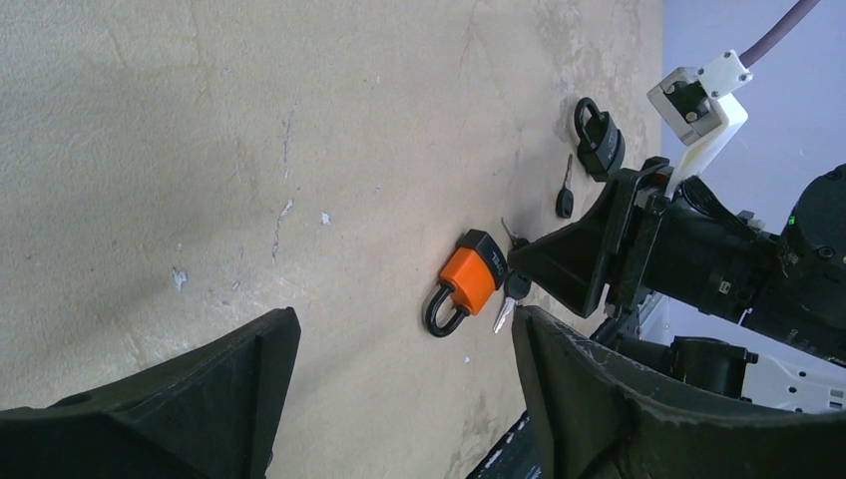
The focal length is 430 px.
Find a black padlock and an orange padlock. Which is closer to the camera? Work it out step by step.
Black padlock: at (601, 152), depth ≈ 41.8 cm
Orange padlock: at (474, 273), depth ≈ 27.8 cm
Comparison: 27.8 < 41.8
Closer: orange padlock
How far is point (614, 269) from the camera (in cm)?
27.3
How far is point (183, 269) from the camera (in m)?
0.17
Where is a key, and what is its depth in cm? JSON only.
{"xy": [518, 284], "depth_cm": 35.3}
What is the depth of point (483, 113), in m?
0.30
